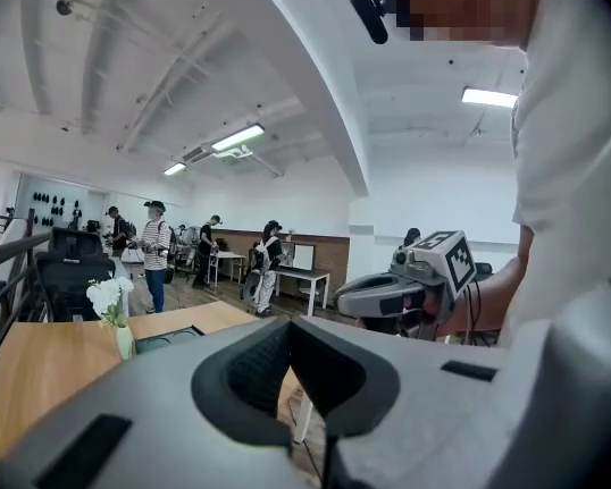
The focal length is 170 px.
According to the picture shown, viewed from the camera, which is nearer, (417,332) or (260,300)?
(417,332)

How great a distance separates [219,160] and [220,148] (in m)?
1.077

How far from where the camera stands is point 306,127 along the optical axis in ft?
8.788

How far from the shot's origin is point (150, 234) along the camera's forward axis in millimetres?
1617

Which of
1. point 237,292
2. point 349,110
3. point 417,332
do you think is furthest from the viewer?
point 237,292

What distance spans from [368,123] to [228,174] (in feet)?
12.636

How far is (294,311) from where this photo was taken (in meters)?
2.962

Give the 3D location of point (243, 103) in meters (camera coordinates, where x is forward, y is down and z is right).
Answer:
(2.213, -2.350, -0.973)

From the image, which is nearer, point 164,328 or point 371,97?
point 164,328

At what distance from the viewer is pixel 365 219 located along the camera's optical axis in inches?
110.81

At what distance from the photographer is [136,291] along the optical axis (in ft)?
7.256

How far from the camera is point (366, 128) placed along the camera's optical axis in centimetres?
229.8

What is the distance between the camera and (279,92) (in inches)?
79.55

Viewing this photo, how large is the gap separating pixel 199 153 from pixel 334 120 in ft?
9.779

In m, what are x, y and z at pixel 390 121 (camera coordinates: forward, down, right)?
(2.329, -1.976, 1.444)

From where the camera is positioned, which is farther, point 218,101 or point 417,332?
point 218,101

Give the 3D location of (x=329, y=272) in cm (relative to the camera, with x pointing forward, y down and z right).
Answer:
(335.5, 55.6, 48.0)

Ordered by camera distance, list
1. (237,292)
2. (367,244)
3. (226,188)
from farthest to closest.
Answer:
(226,188) → (237,292) → (367,244)

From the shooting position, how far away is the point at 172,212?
4730 mm

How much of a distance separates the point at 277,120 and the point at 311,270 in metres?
2.661

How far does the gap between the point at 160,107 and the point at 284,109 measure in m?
2.390

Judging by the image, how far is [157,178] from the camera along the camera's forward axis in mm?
4116

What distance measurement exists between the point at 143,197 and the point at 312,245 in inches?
212.38
